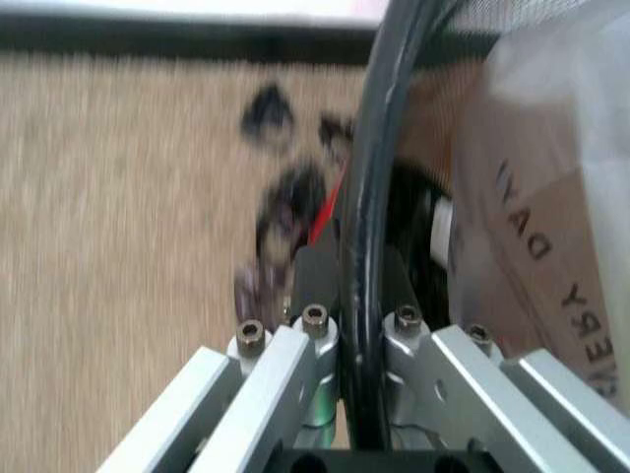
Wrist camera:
Point (x=92, y=275) is at a depth of 10.8 inches.
By my estimate, point (x=42, y=381) is 10.1 inches from the camera.
From point (x=175, y=106) to point (x=92, y=275) it is 5.4 inches.
